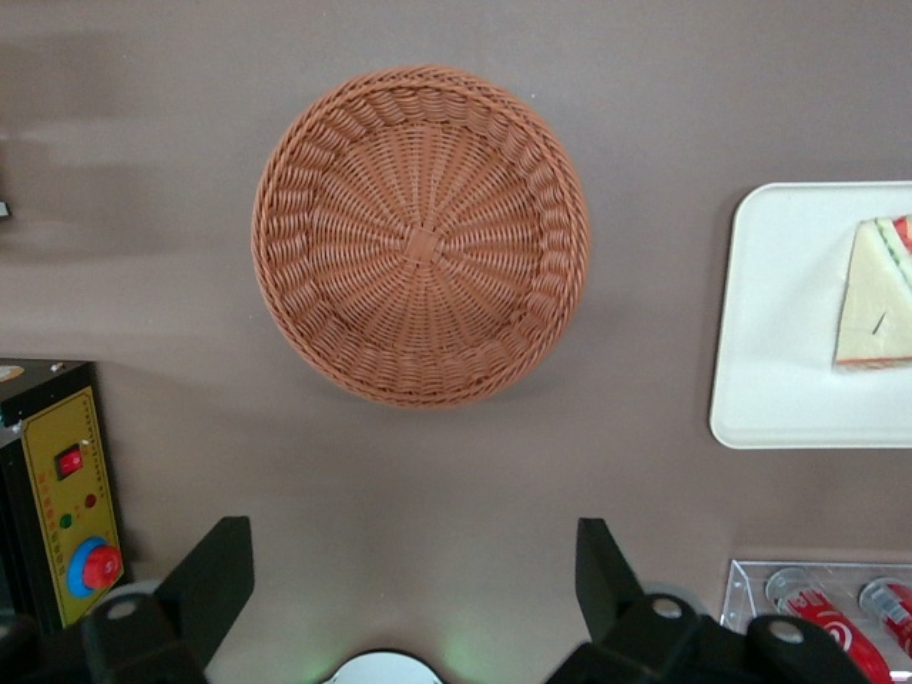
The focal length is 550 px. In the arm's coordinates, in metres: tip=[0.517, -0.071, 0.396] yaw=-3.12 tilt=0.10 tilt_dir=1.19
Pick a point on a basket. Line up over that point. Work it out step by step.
Basket: at (421, 235)
Where the gripper would land: (459, 303)
Offset right in the image ≈ -0.036 m
Offset up in the image ≈ 0.065 m
Image right, in the arm's axes = (cos(yaw), sin(yaw)) = (cos(-3.12), sin(-3.12)) = (-1.000, -0.022)
Image up, in the arm's axes = (-sin(yaw), cos(yaw)) = (0.022, -1.000)
Move = offset right × image right + offset up × image up = -0.036 × (-1.000, -0.022) + 0.065 × (0.022, -1.000) = (0.037, -0.064) m
Goal = tip + move = (0.517, -0.071) + (0.037, -0.064) = (0.554, -0.135) m
Length of the move = √(0.037² + (-0.064)²) = 0.074 m
Lined up before moving (within 0.02 m)? 0.074 ≥ 0.02, so no
